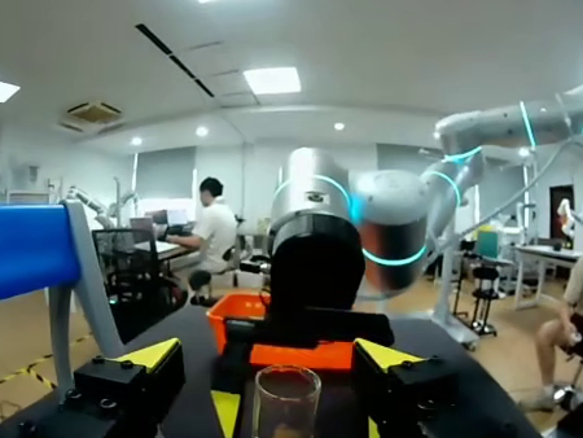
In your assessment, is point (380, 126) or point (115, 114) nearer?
point (115, 114)

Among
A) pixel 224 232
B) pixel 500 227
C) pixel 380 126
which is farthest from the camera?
pixel 380 126

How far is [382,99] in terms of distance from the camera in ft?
11.12

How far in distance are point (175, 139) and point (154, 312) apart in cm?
433.7

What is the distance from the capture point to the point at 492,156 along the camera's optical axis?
4820 millimetres

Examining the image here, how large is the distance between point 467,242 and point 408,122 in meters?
2.00

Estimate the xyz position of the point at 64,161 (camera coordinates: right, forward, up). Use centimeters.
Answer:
(-398.1, 358.9, 114.5)

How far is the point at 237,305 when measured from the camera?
1.788ft

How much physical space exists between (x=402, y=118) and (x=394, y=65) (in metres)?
1.40

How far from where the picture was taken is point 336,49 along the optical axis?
7.603 feet

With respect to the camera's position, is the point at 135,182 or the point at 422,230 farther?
the point at 135,182

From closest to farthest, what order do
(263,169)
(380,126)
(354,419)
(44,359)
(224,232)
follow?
(354,419) → (44,359) → (224,232) → (380,126) → (263,169)

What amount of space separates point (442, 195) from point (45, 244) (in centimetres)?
55.1

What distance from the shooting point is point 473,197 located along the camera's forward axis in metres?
5.07

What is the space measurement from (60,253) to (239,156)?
213.88 inches

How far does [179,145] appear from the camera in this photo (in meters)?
5.32

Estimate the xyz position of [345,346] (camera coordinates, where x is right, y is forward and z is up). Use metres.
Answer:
(0.092, 0.410, -0.206)

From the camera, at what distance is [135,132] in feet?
13.38

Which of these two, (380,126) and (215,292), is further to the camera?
(380,126)

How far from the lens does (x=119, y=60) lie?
203.2 centimetres

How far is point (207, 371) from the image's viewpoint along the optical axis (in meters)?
0.39

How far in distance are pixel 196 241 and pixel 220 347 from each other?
206.2cm

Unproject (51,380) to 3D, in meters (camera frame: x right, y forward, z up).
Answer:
(-1.474, 0.982, -0.979)
